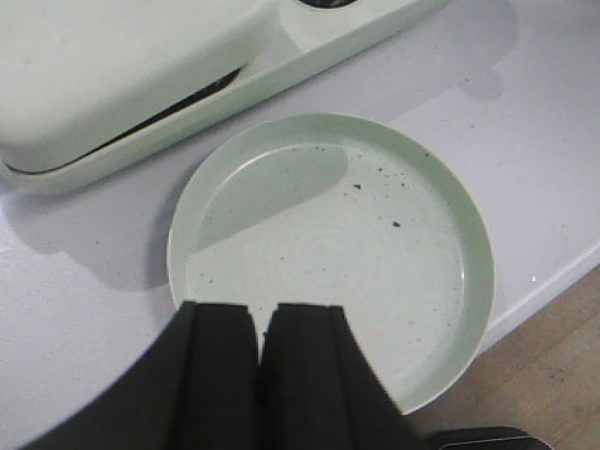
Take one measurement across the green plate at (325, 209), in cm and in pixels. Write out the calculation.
Real span ≈ 18.3 cm
Opposite edges: (196, 173), (488, 314)
Span in the image = √((488 - 196)² + (314 - 173)²) = 324 px
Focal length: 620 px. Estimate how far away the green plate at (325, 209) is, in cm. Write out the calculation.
Depth = focal length · real span / span in the image = 620 · 18.3 / 324 = 35.0 cm
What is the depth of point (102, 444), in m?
0.071
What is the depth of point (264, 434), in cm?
8.8
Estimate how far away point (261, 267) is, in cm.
36.1
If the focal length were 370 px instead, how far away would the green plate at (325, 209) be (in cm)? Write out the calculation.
Depth = focal length · real span / span in the image = 370 · 18.3 / 324 = 20.9 cm
